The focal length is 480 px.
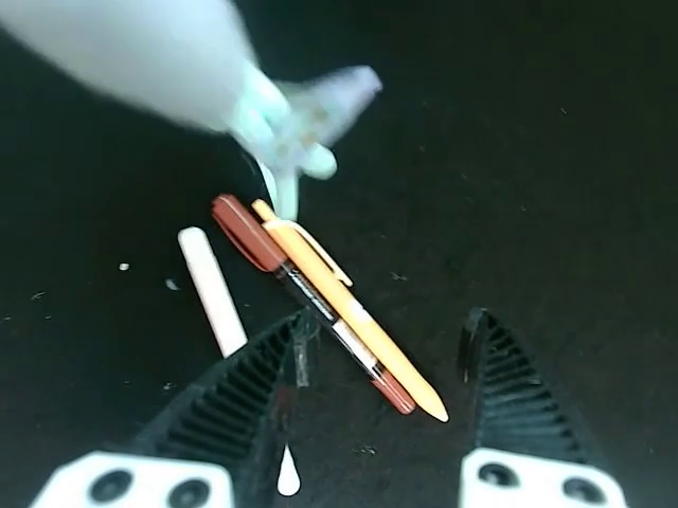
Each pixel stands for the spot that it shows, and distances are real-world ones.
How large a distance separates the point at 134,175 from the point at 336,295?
0.389 feet

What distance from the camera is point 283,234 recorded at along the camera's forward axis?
0.784 feet

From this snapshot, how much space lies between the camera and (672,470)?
297 mm

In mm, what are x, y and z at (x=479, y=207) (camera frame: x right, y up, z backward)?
(79, 22, -265)

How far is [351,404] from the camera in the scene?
0.881 feet

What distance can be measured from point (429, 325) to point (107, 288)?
0.564 feet

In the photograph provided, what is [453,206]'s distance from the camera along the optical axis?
0.263 metres

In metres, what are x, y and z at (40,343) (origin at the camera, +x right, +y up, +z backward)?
(-0.151, -0.049, -0.246)

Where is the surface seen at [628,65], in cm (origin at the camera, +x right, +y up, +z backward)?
(16.1, 10.1, -26.5)

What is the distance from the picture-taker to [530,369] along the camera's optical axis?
0.102 metres

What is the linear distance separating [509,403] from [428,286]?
0.175m

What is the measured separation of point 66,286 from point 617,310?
0.303 m

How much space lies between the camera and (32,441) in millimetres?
250

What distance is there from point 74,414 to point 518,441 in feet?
0.801

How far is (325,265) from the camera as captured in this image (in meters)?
0.248

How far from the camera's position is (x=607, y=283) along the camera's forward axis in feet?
0.912

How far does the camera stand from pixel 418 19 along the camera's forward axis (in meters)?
0.251

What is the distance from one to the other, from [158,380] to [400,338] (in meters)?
0.132
